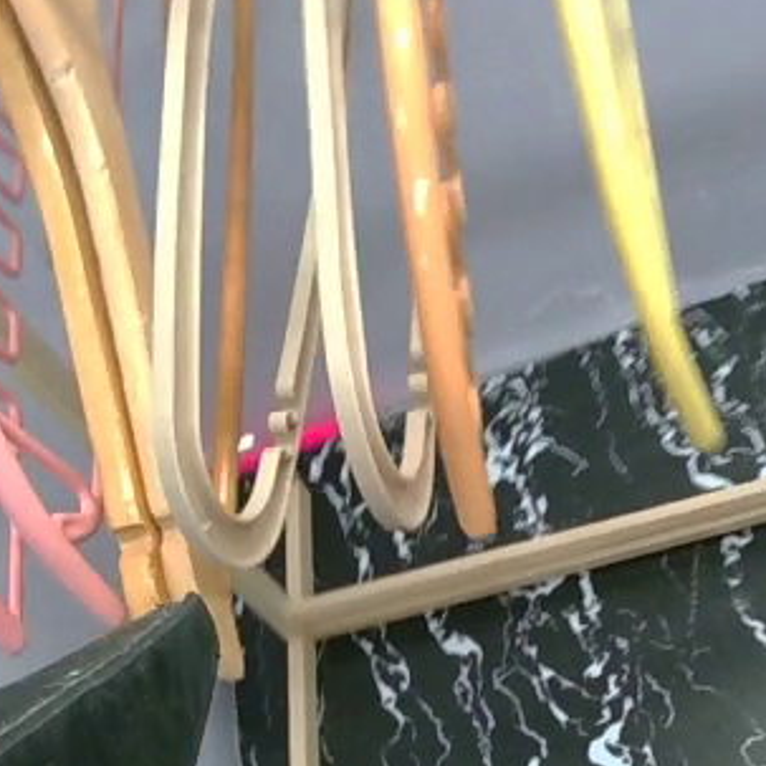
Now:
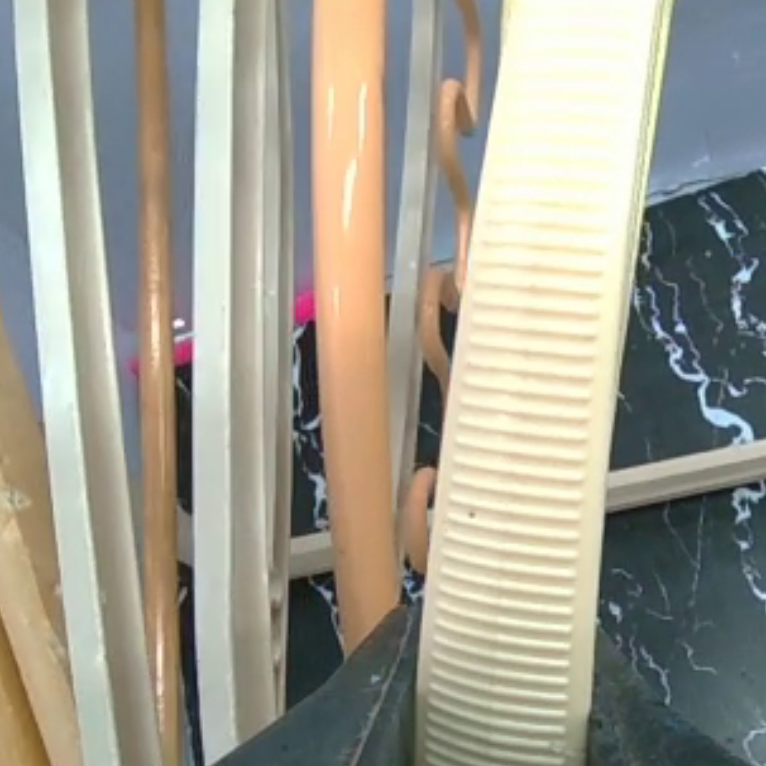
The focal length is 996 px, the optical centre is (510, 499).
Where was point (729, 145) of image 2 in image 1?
[707, 273]
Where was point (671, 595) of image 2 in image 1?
[671, 628]
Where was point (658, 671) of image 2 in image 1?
[661, 692]
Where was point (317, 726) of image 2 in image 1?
on the gripper
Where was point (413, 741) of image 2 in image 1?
on the gripper
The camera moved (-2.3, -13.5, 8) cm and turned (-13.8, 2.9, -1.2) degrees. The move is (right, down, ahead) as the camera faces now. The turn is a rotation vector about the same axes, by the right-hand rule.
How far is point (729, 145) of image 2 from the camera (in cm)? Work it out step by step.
Match in image 1: (707, 273)
Lens distortion: small
Corrected for the turn = (707, 273) rotated by (13.8, -2.9, 1.2) degrees = (678, 8)
Shift in y = 8 − 145 = -137 px
Pixels from centre = 8 − 499 = -491 px
Depth = (focal length × move down − pixels from centre × move ahead) ÷ shift = (996 × (-13.5) − (-491) × 8) ÷ (-137) = (-13446 − (-3928)) ÷ (-137) = -9518 ÷ (-137) = 69.5 cm
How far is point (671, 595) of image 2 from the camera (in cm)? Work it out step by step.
Match in image 1: (671, 628)
Lens distortion: small
Corrected for the turn = (671, 628) rotated by (13.8, -2.9, 1.2) degrees = (619, 390)
Shift in y = 390 − 595 = -205 px
Pixels from centre = 390 − 499 = -109 px
Depth = (focal length × move down − pixels from centre × move ahead) ÷ shift = (996 × (-13.5) − (-109) × 8) ÷ (-205) = (-13446 − (-872)) ÷ (-205) = -12574 ÷ (-205) = 61.3 cm
